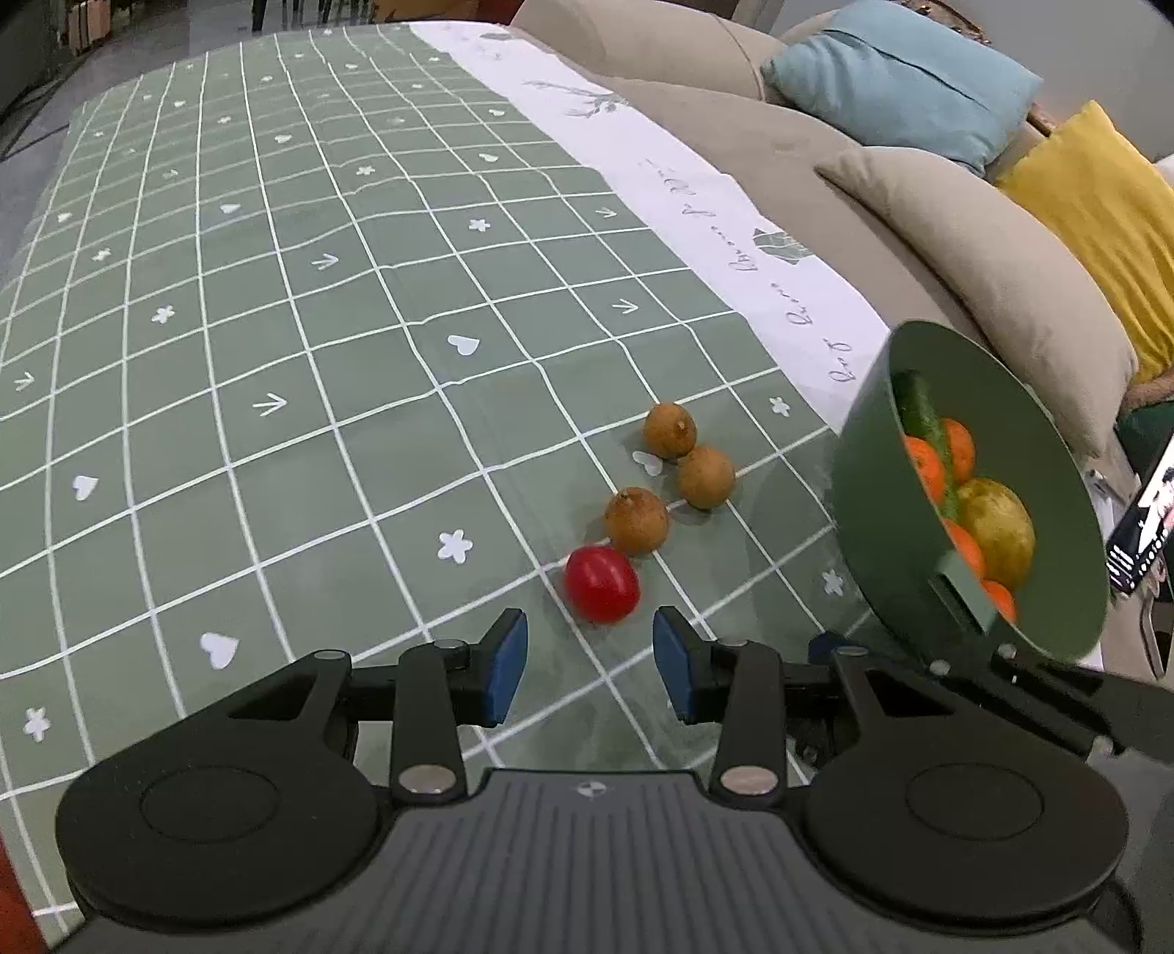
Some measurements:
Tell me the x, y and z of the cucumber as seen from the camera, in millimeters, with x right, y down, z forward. (175, -55, 259)
